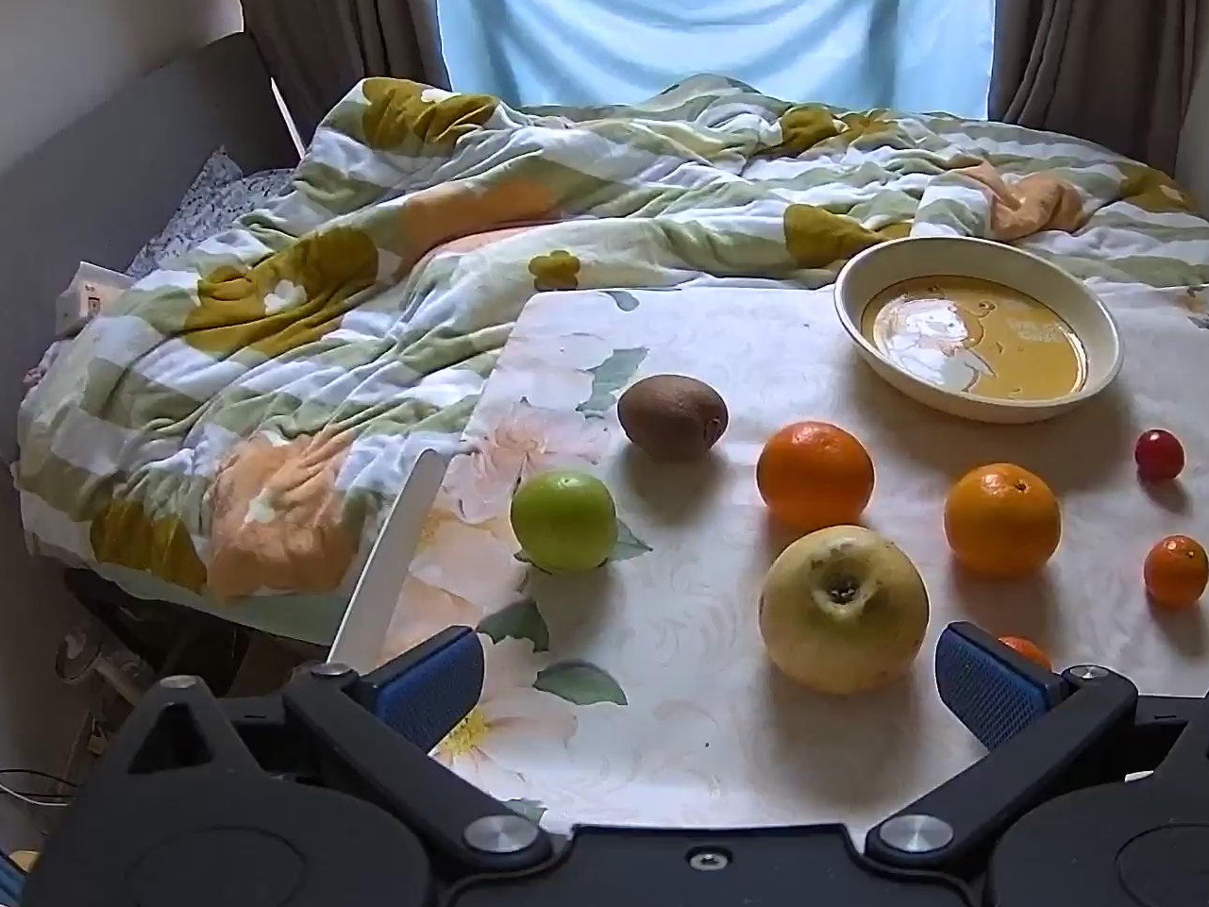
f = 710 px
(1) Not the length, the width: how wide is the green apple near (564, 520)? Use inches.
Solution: 2.0 inches
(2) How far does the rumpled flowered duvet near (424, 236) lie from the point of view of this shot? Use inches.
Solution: 36.3 inches
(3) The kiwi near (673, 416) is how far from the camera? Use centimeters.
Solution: 36.9 centimeters
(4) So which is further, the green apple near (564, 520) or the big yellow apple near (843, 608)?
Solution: the green apple
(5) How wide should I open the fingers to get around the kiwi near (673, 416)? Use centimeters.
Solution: 6.0 centimeters
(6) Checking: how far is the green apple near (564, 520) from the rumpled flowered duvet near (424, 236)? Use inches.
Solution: 30.9 inches
